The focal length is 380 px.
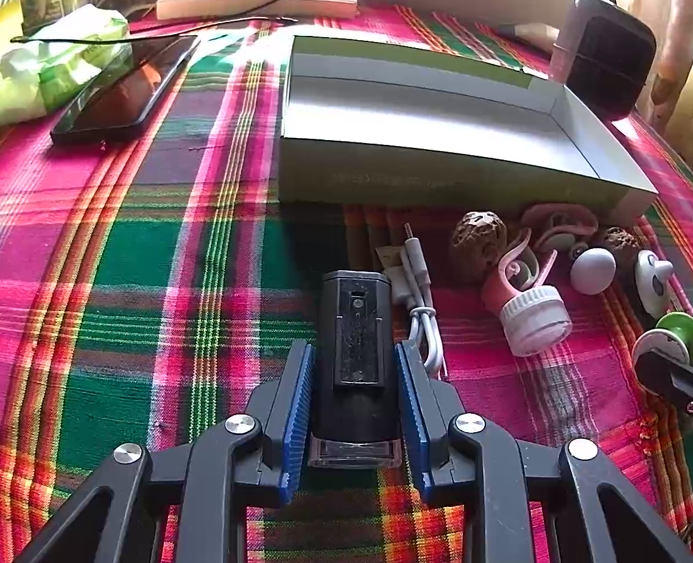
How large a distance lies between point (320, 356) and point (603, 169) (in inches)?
10.24

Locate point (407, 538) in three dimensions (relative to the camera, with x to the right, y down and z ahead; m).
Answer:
(0.019, 0.082, 0.098)

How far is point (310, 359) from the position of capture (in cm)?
11.0

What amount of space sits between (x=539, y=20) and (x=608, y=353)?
0.66 m

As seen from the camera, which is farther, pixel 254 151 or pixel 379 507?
pixel 254 151

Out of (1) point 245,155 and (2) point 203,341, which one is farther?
(1) point 245,155

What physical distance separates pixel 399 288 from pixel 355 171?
0.06 m

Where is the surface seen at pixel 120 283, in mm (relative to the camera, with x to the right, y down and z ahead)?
(-94, 2, 136)

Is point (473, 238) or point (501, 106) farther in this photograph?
point (501, 106)

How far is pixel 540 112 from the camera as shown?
0.28m

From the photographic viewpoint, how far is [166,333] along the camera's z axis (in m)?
0.13

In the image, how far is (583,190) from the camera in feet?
0.58

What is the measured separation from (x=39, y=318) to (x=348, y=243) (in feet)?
0.47

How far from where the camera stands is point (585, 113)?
240mm

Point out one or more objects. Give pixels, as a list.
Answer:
- white cable (424,306)

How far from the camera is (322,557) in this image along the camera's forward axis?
0.09 metres

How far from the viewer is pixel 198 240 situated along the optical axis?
0.15 meters

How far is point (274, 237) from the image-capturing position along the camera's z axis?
16.1 cm
